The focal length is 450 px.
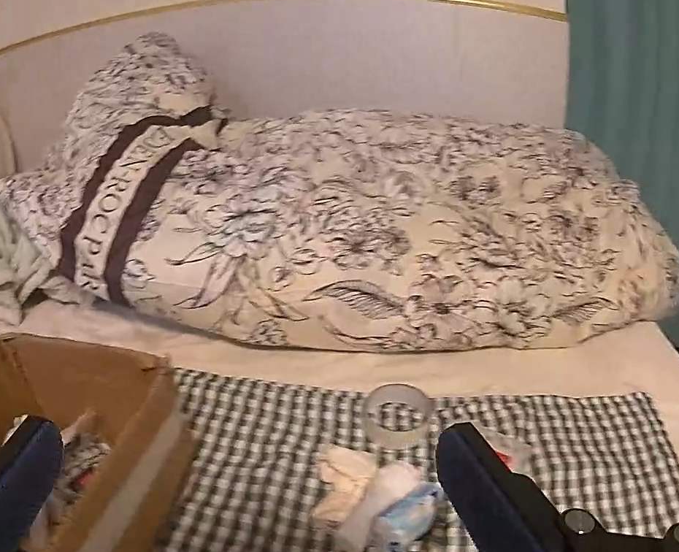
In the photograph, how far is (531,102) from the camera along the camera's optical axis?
1.148 meters

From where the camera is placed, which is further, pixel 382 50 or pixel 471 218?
pixel 382 50

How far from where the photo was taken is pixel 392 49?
114.3 cm

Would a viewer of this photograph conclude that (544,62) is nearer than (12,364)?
No

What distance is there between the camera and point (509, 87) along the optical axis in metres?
1.138

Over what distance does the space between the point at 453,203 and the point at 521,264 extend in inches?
6.77

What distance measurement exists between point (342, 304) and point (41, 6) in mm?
1576

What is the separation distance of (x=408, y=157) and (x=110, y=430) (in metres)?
0.654

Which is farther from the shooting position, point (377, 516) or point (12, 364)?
point (12, 364)

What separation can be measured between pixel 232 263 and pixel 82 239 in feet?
0.788

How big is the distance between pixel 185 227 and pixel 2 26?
1.528 m

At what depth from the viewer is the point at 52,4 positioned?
1.155 metres

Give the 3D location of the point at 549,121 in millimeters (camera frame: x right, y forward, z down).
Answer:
(629, 1162, -442)

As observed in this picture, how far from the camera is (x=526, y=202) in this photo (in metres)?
0.718

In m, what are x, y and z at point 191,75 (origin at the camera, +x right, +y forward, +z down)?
(-0.325, 0.935, -0.472)

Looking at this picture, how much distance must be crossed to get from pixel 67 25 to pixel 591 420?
1.786 m

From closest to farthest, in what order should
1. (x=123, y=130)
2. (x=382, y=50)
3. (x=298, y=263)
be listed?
(x=298, y=263) < (x=123, y=130) < (x=382, y=50)

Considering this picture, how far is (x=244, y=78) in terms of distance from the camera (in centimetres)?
122.8

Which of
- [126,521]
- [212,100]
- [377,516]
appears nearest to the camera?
[126,521]

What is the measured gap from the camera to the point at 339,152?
2.494 feet

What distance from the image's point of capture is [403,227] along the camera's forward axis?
0.665 metres

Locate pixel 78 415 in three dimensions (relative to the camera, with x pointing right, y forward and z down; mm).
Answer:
(-284, 421, 157)

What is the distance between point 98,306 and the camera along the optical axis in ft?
2.414
